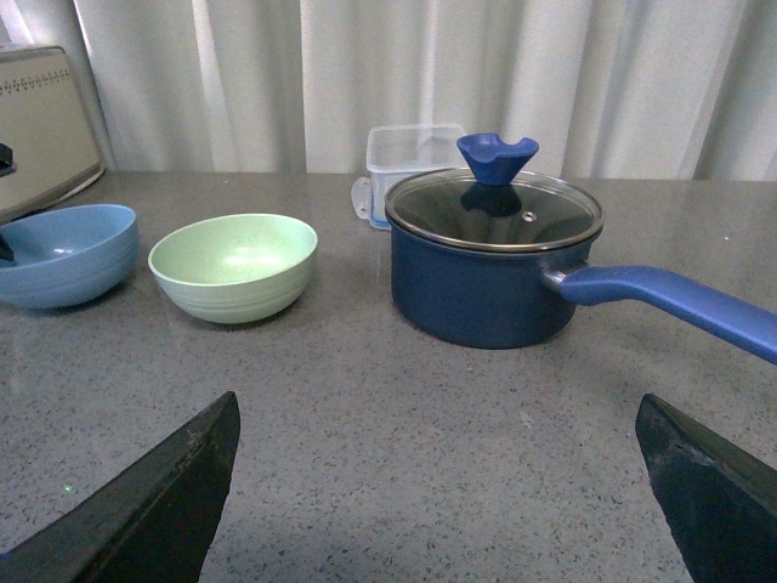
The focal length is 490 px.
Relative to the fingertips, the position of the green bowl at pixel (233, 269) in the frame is higher.
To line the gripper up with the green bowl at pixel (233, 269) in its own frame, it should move 15.5 centimetres left and 13.4 centimetres down.
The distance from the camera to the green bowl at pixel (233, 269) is 45.3 centimetres.
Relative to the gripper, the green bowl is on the left.
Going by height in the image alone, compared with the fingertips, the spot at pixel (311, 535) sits lower.
